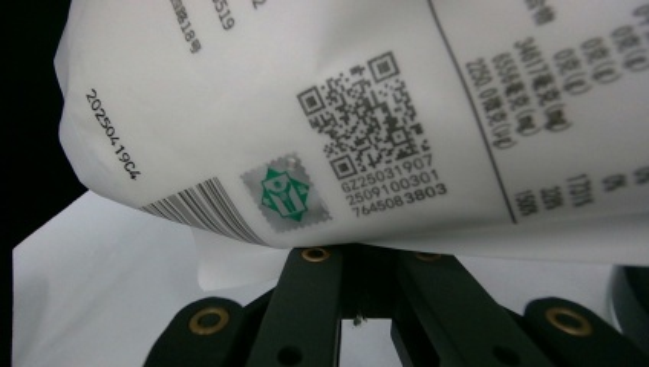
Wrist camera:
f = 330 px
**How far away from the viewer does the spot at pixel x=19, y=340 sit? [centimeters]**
23.8 centimeters

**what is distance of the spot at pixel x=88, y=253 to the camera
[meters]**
0.281 meters

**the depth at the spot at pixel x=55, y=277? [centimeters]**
27.6 centimeters

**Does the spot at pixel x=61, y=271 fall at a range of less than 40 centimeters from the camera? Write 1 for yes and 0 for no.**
1

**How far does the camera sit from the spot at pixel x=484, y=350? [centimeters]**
4.8 centimeters

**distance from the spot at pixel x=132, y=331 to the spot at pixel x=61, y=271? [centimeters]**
13.3 centimeters

